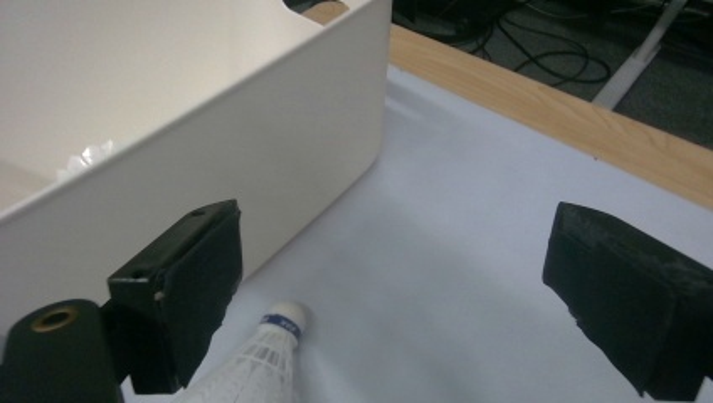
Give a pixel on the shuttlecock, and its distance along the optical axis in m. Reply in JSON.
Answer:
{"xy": [254, 360], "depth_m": 0.187}

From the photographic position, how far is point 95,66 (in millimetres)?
263

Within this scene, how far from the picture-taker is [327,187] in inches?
9.97

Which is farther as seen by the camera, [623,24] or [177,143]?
[623,24]

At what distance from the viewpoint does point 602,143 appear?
1.124ft

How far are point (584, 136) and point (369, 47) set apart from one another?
261 mm

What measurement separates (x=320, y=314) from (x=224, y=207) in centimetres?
16.8

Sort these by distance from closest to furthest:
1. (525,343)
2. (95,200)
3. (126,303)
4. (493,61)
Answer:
1. (126,303)
2. (95,200)
3. (525,343)
4. (493,61)

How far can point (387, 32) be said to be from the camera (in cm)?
20.4

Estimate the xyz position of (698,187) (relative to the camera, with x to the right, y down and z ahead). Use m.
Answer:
(0.292, -0.011, 0.309)

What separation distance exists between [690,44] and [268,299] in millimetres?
1925

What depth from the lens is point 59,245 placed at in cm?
12.5

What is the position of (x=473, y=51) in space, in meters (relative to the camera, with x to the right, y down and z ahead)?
(0.476, -0.606, 1.475)

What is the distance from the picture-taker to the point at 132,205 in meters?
0.137

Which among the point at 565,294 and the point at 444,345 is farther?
the point at 444,345

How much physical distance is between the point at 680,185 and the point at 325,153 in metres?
0.309

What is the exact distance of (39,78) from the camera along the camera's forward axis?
0.243 metres

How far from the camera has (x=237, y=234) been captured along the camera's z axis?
0.287ft
